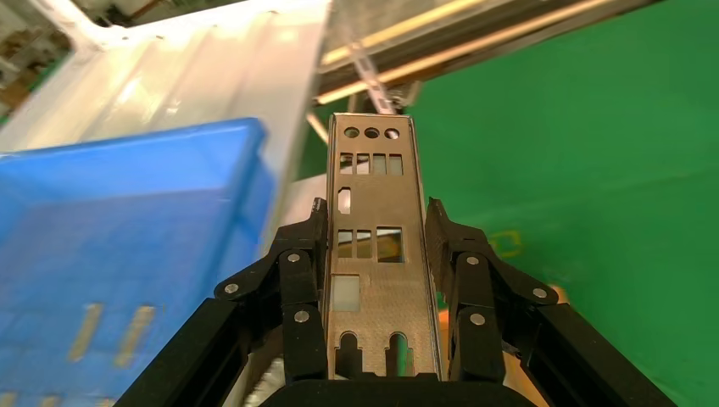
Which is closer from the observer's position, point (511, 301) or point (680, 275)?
point (511, 301)

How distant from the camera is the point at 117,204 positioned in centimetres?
40.3

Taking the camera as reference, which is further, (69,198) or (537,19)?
(537,19)

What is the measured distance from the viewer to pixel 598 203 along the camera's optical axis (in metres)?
0.494

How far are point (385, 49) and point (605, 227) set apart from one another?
2.536 ft

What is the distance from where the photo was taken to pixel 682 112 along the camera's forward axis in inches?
20.04

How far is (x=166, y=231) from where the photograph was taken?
36.0cm

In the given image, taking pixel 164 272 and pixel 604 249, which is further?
pixel 604 249

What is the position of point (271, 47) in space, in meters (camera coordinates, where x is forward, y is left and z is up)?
(0.559, 0.135, 0.244)

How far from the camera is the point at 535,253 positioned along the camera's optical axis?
49.4 cm

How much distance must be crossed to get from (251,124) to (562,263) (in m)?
0.412

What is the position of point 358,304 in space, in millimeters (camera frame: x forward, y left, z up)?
(141, 1, -37)

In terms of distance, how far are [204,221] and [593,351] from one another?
33.8 cm

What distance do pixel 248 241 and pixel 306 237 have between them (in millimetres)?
210

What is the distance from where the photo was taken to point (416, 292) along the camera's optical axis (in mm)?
145

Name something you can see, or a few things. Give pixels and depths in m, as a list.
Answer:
- plate [377, 281]: 0.147 m

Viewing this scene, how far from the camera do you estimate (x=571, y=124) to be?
22.80 inches

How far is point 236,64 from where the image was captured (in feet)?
1.849
